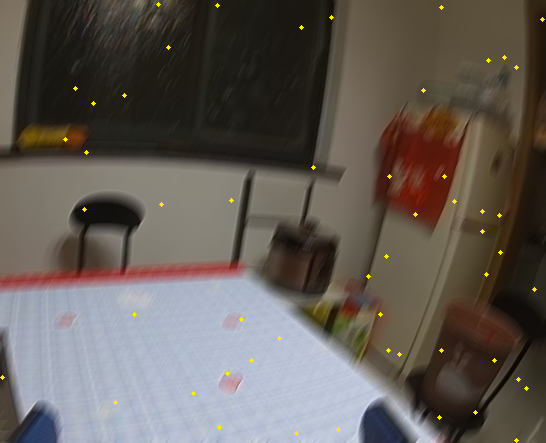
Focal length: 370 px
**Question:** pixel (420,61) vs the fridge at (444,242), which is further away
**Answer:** Pixel (420,61).

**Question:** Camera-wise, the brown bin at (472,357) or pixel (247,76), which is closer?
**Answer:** The brown bin at (472,357).

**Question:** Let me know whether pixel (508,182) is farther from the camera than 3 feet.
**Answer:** Yes.

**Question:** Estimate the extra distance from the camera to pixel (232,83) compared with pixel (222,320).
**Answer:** Approx. 3.4 feet.

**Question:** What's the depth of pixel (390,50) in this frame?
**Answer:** Approx. 6.1 feet.

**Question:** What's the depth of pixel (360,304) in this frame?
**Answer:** Approx. 6.1 feet.

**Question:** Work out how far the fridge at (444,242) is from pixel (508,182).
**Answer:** Approx. 1.7 feet.

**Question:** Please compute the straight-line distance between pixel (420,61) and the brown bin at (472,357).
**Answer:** Approx. 6.0 feet.

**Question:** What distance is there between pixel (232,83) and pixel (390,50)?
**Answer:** Approx. 3.1 feet.

